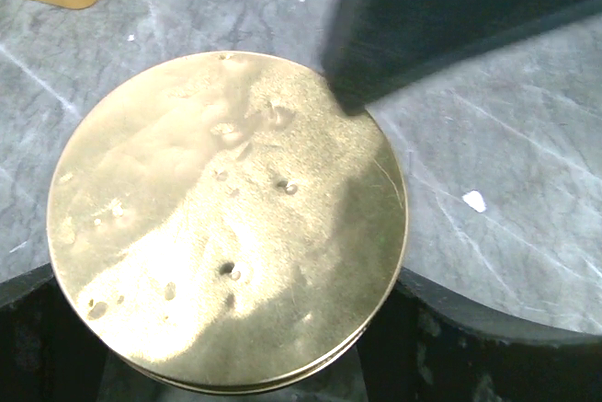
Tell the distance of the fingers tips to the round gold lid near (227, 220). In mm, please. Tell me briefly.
Looks like 65 millimetres.
